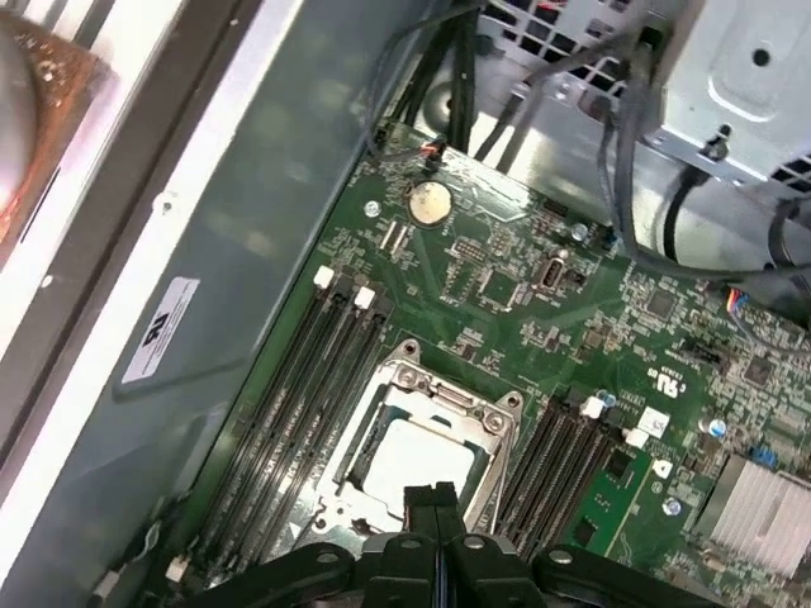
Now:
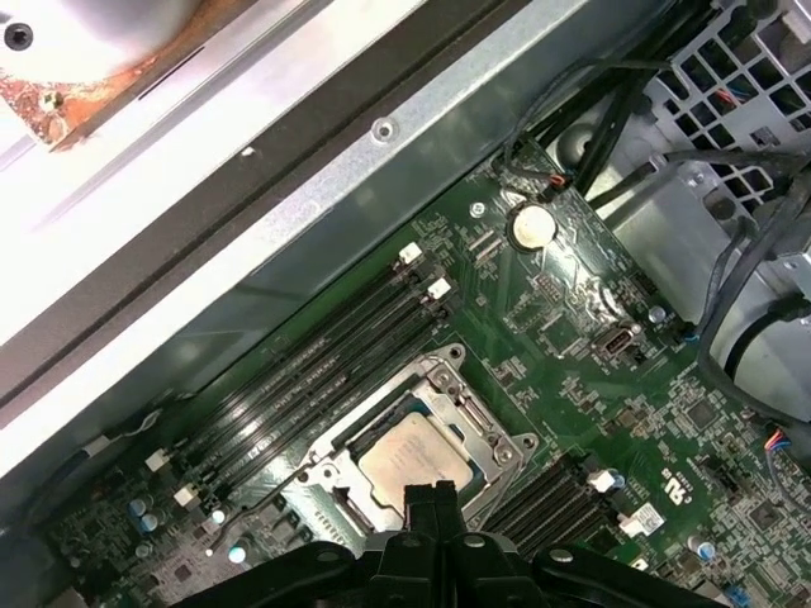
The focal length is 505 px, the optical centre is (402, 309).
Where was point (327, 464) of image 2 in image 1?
[337, 502]
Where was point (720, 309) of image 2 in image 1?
[623, 205]
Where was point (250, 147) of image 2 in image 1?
[48, 276]
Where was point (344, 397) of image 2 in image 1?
[325, 433]
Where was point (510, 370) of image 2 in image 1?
[467, 342]
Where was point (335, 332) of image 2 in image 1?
[291, 378]
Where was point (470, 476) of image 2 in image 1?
[472, 456]
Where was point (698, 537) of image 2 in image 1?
[706, 418]
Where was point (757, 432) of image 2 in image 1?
[717, 299]
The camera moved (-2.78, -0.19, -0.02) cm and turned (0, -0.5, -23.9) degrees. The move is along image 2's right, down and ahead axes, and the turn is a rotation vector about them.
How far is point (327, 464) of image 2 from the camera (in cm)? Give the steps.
In image 1: (337, 502)
Lens distortion: small
Without the rotation = (337, 502) rotated by (0, 0.5, 23.9) degrees = (269, 460)
Parallax in x = 269 - 327 = -58 px
Pixels from centre = 269 - 402 = -133 px
Depth = (focal length * move right - pixels from centre * move ahead) / parallax = (505 * (-2.78) - (-133) * (-0.02)) / (-58) = (-1403.9 - 2.66) / (-58) = -1406.56 / (-58) = 24.3 cm
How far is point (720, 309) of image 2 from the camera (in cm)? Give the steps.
In image 1: (623, 205)
Lens distortion: small
Without the rotation = (623, 205) rotated by (0, 0.5, 23.9) degrees = (651, 304)
Parallax in x = 651 - 720 = -69 px
Pixels from centre = 651 - 402 = 249 px
Depth = (focal length * move right - pixels from centre * move ahead) / parallax = (505 * (-2.78) - 249 * (-0.02)) / (-69) = (-1403.9 - (-4.98)) / (-69) = -1398.92 / (-69) = 20.3 cm
